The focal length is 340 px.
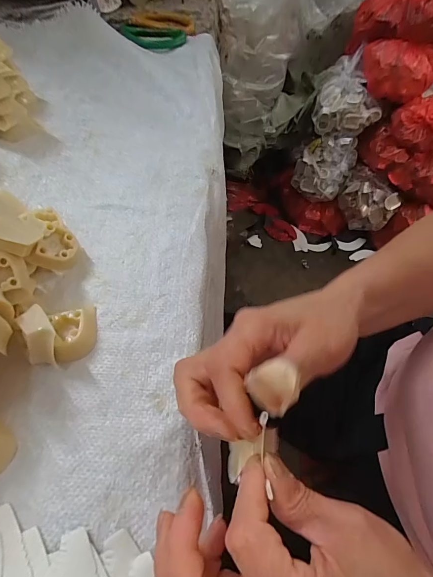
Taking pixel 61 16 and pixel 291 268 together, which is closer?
pixel 61 16

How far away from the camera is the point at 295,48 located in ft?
3.479

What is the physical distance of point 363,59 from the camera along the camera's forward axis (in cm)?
106.2

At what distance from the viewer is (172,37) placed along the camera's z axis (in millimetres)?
502

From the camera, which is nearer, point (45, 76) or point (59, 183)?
point (59, 183)

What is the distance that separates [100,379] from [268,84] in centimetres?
105.3

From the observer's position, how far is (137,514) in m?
0.213

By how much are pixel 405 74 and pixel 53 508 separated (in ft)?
4.088

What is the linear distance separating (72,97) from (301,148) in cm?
95.8

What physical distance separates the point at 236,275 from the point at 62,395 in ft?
3.037

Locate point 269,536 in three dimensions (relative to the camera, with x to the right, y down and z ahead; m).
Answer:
(0.022, 0.101, 0.134)

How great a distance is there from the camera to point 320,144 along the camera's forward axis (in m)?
1.099

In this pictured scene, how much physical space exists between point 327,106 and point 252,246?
49.0 cm

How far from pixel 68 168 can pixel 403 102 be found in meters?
1.059

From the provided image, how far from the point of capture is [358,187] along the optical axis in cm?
112.3

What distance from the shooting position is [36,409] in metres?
0.249

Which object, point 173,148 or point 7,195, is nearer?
point 7,195

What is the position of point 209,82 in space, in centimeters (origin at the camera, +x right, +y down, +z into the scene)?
(-0.9, -26.4, 44.9)

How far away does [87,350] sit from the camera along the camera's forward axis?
27.0cm

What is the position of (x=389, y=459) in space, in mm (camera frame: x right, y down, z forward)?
(148, 147, 279)

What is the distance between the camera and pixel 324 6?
1.084 meters

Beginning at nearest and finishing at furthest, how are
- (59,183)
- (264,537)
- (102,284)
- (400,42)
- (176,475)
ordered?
(264,537)
(176,475)
(102,284)
(59,183)
(400,42)

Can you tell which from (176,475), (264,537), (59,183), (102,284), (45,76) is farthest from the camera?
(45,76)
